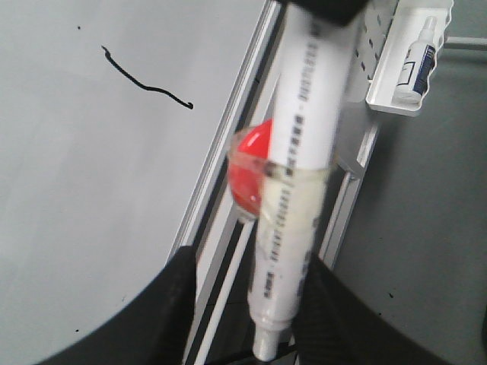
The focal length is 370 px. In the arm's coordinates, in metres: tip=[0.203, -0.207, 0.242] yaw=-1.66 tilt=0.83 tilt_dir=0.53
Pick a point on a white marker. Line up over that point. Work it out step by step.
White marker: at (318, 49)
Spot straight below the gripper: (448, 285)
Gap right in the picture ≈ 0.044 m (measured parallel to the ground, though from here the point appears left of the landing spot)
Gap up in the picture ≈ 0.038 m
Picture right, in the arm's axes = (cos(yaw), sin(yaw)) = (cos(-1.66), sin(-1.66)) = (-0.089, -0.996)
Picture up, in the arm's axes = (-sin(yaw), cos(yaw)) = (0.996, -0.089)
Move = gap right * picture right + gap up * picture up = 0.044 * (-0.089, -0.996) + 0.038 * (0.996, -0.089) = (0.034, -0.047) m
New position = tip + move = (0.203, -0.207) + (0.034, -0.047) = (0.237, -0.254) m
Distance to move = sqrt(0.034^2 + (-0.047)^2) = 0.058 m
Lined up already (within 0.02 m)? 0.058 >= 0.02, so no
